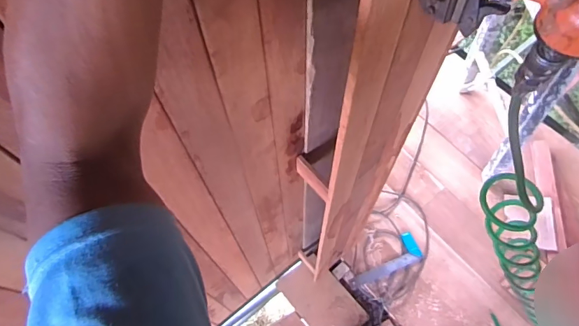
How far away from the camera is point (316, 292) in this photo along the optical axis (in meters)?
1.45

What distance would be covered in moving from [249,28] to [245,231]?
55.4cm

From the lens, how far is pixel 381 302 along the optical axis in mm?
1395

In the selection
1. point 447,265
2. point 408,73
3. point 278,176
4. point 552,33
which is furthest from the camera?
point 447,265

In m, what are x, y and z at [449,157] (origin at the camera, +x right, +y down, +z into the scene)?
(0.657, -0.024, 1.678)

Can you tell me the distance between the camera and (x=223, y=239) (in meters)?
0.83

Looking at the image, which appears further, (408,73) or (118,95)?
(408,73)

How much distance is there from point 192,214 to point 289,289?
36.22 inches

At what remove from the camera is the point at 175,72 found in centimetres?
41.1

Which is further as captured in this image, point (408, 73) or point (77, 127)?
point (408, 73)

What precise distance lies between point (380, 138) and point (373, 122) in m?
0.10

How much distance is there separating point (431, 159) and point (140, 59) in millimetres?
1590

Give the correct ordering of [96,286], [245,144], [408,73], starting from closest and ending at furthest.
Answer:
[96,286], [408,73], [245,144]

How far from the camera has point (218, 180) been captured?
0.64 m

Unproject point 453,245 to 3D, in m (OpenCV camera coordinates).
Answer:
(0.605, 0.303, 1.507)

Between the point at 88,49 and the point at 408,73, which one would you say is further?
the point at 408,73

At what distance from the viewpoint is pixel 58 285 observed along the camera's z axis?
0.705 ft

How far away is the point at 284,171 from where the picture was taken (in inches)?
31.14

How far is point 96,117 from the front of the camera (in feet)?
0.78

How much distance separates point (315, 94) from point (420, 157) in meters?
1.19

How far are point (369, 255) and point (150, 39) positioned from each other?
1354mm

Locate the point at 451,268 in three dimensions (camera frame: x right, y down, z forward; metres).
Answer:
(0.575, 0.376, 1.449)

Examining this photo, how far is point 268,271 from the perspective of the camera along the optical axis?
4.307 ft
